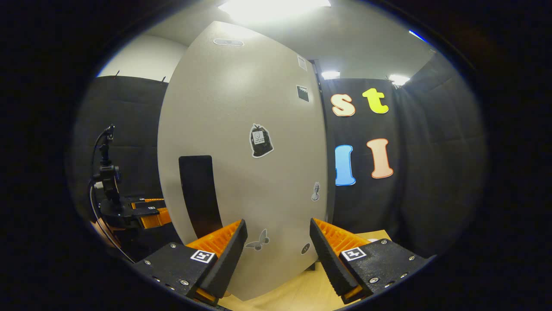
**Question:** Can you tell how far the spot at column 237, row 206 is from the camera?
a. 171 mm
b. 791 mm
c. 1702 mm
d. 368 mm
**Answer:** a

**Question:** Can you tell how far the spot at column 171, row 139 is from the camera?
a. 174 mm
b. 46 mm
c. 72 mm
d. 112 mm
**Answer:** d

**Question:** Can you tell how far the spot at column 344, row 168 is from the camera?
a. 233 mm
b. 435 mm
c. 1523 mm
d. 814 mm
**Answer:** d

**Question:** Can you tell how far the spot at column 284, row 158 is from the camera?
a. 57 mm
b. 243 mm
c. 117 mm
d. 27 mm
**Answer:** b

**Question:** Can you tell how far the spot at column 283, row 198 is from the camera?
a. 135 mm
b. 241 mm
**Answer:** b

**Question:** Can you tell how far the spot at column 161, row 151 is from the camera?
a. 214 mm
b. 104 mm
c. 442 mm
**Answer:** b

